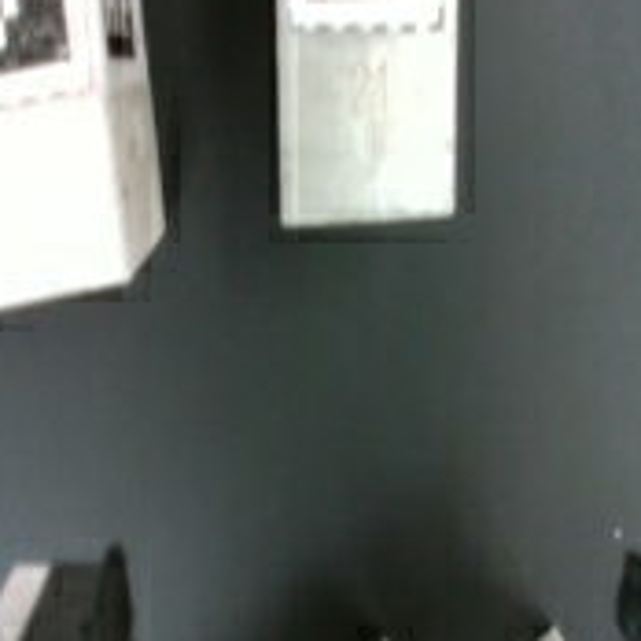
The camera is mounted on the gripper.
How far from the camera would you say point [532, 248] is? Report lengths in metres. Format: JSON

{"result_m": 0.134}

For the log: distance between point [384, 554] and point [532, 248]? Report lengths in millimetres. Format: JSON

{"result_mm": 54}

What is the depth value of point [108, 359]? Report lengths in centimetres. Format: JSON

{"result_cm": 13.0}

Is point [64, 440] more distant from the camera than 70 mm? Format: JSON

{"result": true}

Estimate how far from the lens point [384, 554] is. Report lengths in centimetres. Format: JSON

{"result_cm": 14.1}

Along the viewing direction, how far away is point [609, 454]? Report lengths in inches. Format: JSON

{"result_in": 5.6}

